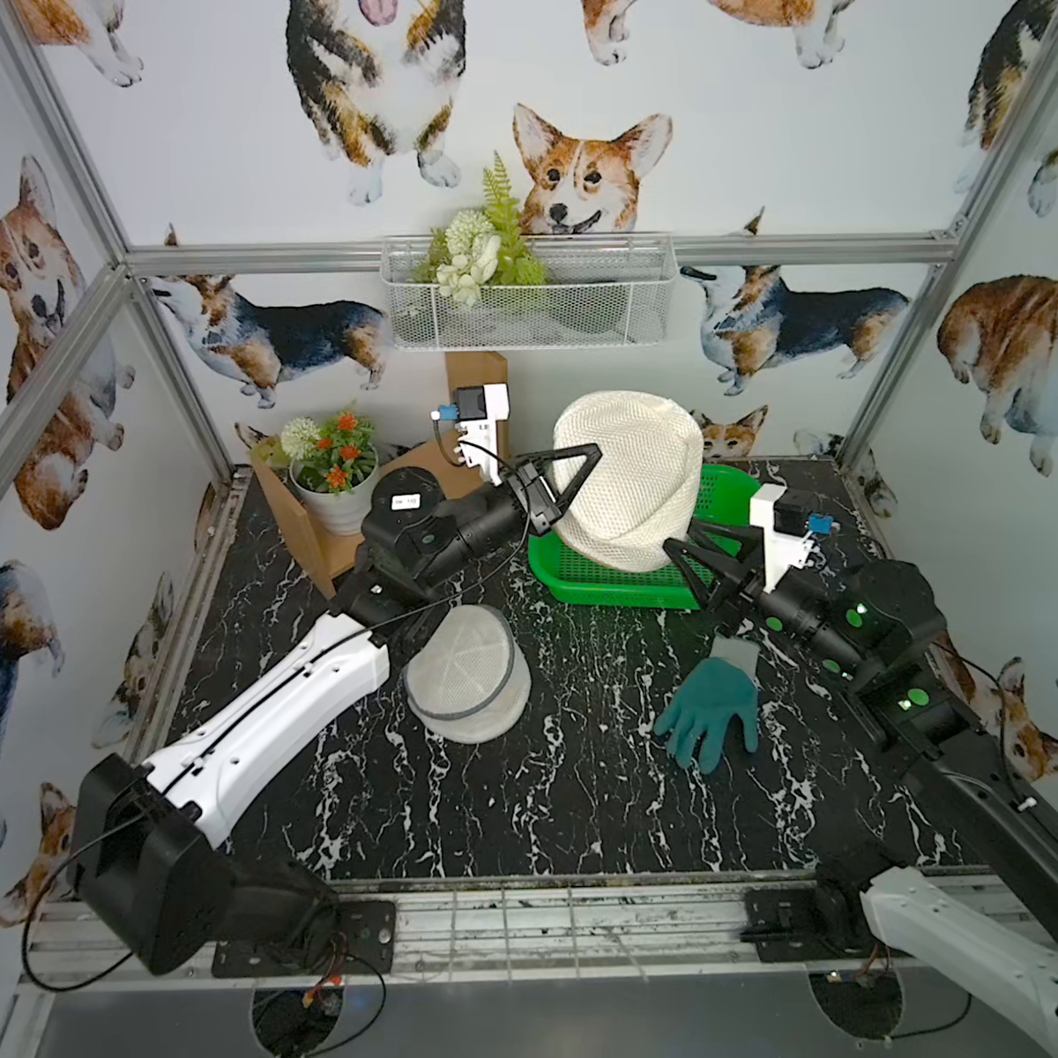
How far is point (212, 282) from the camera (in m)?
0.985
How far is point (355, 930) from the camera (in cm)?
75.7
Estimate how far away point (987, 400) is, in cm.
93.5
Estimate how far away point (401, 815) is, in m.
0.844
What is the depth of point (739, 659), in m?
0.968
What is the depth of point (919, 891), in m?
0.620
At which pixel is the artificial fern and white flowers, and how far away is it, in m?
(475, 248), 0.807 m
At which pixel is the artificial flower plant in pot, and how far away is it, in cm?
(334, 453), 94.4 cm
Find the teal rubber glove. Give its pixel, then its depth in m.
(721, 689), 0.950 m
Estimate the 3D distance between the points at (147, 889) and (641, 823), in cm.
60.1
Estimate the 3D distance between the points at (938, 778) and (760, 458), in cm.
84.5
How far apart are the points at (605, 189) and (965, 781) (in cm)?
79.4
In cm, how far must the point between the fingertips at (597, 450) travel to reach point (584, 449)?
1.6
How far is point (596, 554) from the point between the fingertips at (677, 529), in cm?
9.7
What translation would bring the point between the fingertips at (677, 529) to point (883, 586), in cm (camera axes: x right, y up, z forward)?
12.6, -4.3, -14.4
